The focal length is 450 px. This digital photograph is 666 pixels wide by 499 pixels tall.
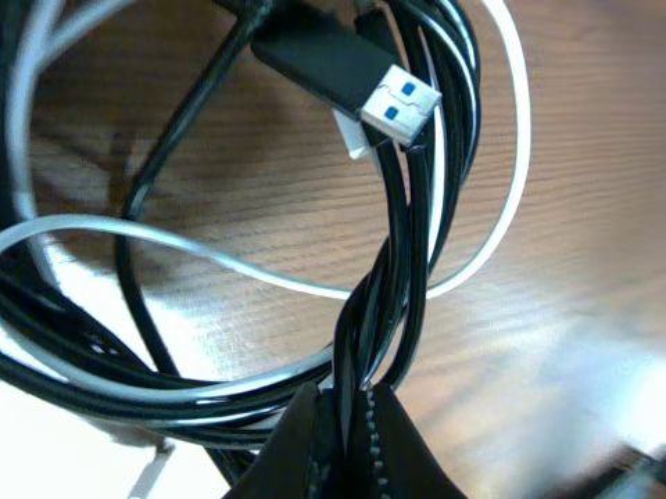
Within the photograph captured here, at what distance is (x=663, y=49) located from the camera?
0.233 metres

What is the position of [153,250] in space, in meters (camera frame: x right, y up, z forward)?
(-0.051, 0.000, 0.130)

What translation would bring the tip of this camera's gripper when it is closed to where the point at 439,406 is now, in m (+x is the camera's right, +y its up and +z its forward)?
(0.055, -0.051, 0.145)

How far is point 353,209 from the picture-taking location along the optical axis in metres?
0.162

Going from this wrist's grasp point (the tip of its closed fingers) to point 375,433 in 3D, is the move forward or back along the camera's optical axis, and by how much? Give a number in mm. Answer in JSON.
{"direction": "back", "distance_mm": 23}

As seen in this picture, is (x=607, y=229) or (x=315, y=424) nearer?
(x=315, y=424)

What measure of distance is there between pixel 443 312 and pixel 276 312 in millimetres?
88

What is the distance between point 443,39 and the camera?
3.85 inches

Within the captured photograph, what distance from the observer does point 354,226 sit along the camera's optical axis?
0.542ft

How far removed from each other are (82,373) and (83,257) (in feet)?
0.111

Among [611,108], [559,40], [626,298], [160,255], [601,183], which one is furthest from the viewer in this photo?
[626,298]

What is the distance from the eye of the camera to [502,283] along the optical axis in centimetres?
22.9

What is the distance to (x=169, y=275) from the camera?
0.135 m

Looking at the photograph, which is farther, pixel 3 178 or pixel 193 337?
pixel 193 337

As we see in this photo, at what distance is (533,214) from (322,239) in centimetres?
12.2

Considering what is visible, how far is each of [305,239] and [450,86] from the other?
2.89 inches

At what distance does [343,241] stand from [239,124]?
0.057 metres

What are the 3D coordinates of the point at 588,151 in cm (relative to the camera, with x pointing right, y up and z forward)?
(13.3, 5.1, 22.9)

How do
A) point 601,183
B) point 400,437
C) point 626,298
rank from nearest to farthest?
point 400,437
point 601,183
point 626,298

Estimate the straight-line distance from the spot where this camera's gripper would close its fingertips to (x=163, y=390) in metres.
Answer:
0.044

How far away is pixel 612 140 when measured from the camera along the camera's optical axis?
23.8 centimetres

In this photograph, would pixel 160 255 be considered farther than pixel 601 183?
No

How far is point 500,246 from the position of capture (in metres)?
0.217

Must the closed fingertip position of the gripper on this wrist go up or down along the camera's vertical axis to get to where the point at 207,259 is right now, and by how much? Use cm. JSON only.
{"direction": "up", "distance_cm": 3.1}

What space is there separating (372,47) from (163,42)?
5.4cm

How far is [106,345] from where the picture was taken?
0.106m

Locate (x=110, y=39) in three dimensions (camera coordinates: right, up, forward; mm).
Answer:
(-52, 49, 107)
